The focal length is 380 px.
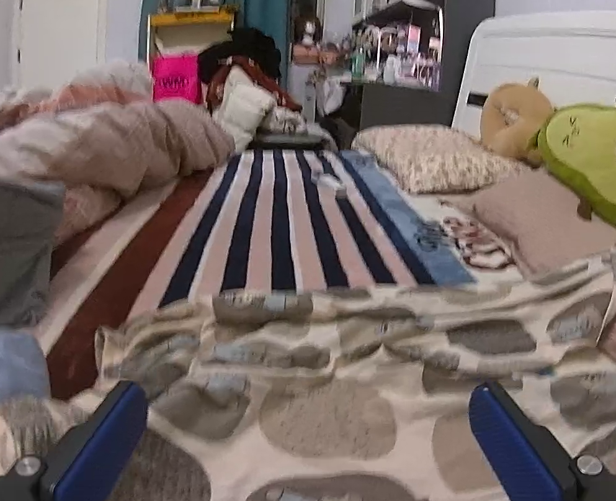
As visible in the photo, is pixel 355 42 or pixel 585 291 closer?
pixel 585 291

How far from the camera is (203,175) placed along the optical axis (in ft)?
3.25

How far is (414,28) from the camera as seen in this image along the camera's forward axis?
1.86 metres

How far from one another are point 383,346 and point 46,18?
3.61 m

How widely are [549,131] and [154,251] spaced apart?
0.83m

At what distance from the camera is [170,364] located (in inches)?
11.74

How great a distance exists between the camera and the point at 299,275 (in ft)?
1.75

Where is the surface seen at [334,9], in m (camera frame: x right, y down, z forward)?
(0.210, -1.941, 2.608)

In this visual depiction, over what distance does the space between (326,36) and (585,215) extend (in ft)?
8.88

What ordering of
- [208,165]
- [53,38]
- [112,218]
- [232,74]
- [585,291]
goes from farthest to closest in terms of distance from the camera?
[53,38] → [232,74] → [208,165] → [112,218] → [585,291]

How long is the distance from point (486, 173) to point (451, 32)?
84.7cm

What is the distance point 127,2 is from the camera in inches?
91.31

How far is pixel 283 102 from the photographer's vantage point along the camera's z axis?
1975 millimetres

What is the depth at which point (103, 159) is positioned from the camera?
0.63 meters

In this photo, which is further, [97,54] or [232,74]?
[97,54]

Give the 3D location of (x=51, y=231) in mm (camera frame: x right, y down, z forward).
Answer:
(-347, -30, 432)

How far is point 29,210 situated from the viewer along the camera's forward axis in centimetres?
38.4

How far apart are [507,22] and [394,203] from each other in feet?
3.12

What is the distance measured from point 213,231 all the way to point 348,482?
511mm

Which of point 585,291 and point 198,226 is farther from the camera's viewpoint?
point 198,226

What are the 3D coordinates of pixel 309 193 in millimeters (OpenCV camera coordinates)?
(3, -135, 895)

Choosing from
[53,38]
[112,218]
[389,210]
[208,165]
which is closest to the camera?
[112,218]

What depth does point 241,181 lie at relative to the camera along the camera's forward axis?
37.47 inches
